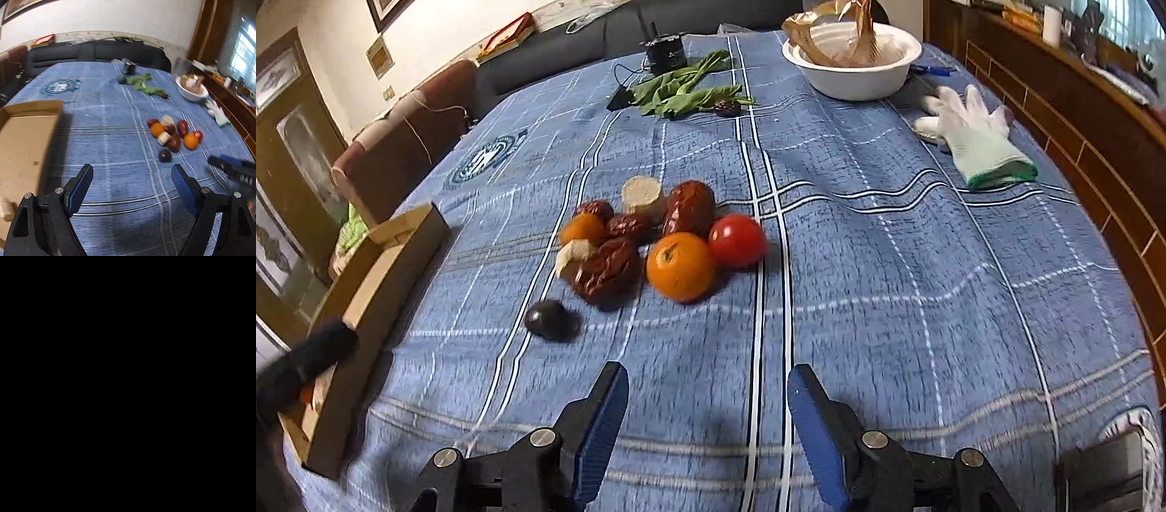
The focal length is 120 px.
Between the spot at pixel x=58, y=46 and the spot at pixel x=225, y=191, the one that lies farther from the camera is the spot at pixel x=58, y=46.
The black sofa at x=93, y=53 sits 1.083 m from the camera.
Depth comparison of the spot at pixel x=108, y=160 and the spot at pixel x=120, y=224: the farther is the spot at pixel x=108, y=160.
The picture puts the spot at pixel x=187, y=134 at a depth of 0.245 m.
The spot at pixel x=72, y=52 has a depth from the camera of 1.034 m.
